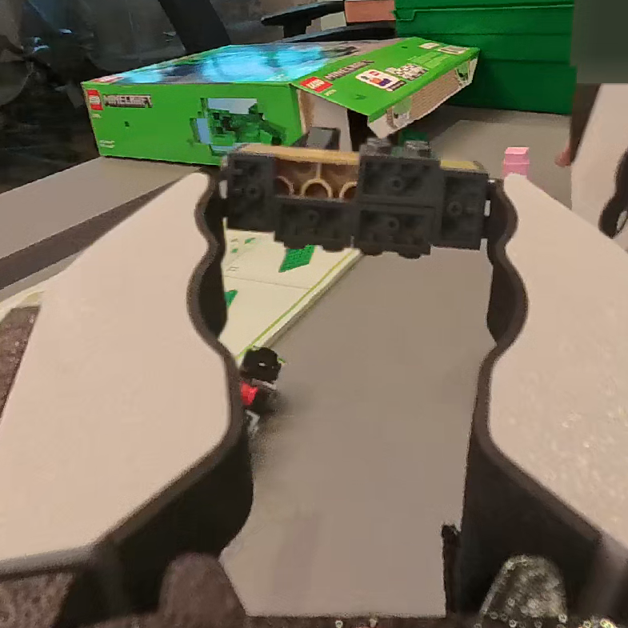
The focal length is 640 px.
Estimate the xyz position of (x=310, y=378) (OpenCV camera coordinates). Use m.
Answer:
(0.000, 0.026, 0.289)

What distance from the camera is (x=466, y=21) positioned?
590 mm

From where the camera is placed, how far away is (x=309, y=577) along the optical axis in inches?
8.13

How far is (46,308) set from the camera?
0.309 feet

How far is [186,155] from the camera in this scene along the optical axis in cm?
59.0

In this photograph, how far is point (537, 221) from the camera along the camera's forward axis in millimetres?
107

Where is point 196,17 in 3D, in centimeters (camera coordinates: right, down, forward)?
(-22.2, -58.0, 119.8)

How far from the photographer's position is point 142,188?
0.55m

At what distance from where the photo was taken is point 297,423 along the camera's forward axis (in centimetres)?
26.6

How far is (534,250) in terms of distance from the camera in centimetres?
10.1

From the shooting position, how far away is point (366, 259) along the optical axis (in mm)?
380

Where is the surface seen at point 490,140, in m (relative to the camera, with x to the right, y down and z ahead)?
(0.158, -0.155, 0.541)
